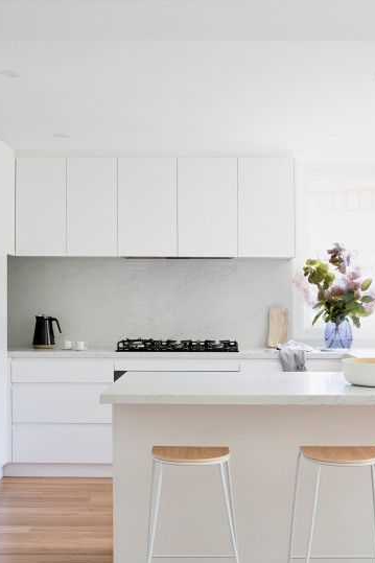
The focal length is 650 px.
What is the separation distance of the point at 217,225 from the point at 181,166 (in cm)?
54

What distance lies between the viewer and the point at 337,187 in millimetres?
5592

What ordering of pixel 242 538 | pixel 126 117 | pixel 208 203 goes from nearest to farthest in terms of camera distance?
1. pixel 242 538
2. pixel 126 117
3. pixel 208 203

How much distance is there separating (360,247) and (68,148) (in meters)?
2.57

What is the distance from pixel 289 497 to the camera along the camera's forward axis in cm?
280

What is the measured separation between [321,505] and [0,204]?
314cm

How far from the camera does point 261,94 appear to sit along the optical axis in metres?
3.71

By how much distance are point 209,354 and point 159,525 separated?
6.82 feet

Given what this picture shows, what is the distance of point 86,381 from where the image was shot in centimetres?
484

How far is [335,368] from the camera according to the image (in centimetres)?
479

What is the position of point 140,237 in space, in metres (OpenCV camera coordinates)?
(-0.36, -0.34, 5.08)

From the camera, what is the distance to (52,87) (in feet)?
11.9

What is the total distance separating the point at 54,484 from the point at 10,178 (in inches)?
90.8

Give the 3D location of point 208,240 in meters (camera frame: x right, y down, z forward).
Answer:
(0.16, -0.32, 5.06)

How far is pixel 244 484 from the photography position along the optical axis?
110 inches

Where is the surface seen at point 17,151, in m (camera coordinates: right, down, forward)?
(-1.33, -1.01, 5.16)

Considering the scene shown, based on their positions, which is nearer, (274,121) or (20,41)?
(20,41)

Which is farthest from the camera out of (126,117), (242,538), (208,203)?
(208,203)

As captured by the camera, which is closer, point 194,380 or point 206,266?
point 194,380

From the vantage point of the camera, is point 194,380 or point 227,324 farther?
point 227,324

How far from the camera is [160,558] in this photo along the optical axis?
2829 mm

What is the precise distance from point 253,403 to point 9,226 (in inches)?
121

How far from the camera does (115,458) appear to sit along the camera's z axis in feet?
9.30
